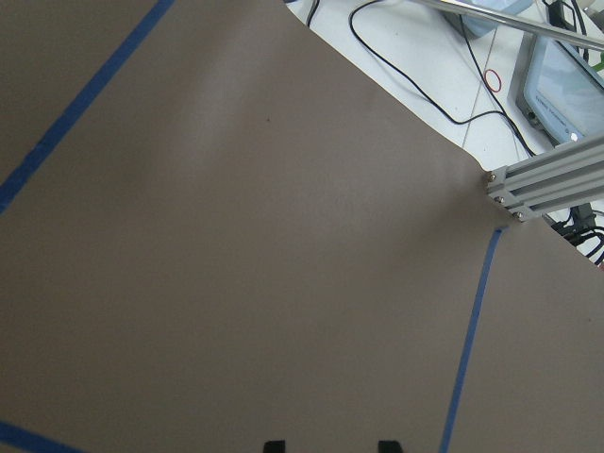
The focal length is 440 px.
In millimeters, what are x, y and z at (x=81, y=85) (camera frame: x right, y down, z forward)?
(-156, -101, 309)

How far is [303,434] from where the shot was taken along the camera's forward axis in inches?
12.87

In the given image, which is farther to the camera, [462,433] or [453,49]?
[453,49]

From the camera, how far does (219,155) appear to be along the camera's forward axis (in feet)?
1.140

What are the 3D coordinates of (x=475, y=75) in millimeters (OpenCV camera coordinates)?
(278, -248, 706)

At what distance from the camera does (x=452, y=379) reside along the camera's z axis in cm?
40.5

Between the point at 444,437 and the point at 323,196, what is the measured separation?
23.9cm

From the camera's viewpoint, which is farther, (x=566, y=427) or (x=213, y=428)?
(x=566, y=427)

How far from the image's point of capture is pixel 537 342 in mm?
476

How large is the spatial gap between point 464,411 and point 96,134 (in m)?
0.389

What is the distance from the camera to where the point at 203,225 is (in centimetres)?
32.9

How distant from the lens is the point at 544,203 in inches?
18.42

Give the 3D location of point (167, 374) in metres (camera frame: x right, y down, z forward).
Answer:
(-0.090, 0.097, 0.294)

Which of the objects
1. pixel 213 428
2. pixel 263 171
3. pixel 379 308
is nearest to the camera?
pixel 213 428

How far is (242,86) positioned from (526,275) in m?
0.369

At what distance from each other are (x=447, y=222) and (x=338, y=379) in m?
0.203

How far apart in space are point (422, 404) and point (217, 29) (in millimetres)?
367

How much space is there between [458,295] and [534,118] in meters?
0.463

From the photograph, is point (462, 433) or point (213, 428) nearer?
point (213, 428)

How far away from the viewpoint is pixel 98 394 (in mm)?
273

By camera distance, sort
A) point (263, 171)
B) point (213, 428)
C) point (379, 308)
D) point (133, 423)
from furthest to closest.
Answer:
point (379, 308)
point (263, 171)
point (213, 428)
point (133, 423)

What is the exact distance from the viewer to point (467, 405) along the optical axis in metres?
0.407

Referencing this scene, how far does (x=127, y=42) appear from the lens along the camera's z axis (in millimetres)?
332
